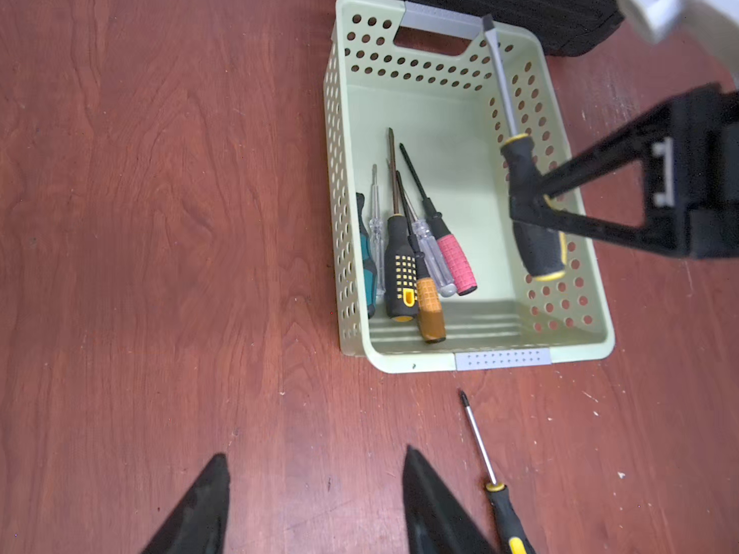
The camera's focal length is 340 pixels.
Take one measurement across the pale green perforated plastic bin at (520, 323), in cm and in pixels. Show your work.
Actual span ≈ 29.5 cm
Opposite edges: (455, 13), (478, 368)
Apparent span = √((478 − 455)² + (368 − 13)²) = 356 px
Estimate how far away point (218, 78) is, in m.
0.34
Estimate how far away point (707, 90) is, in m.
0.14
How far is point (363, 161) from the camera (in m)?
0.35
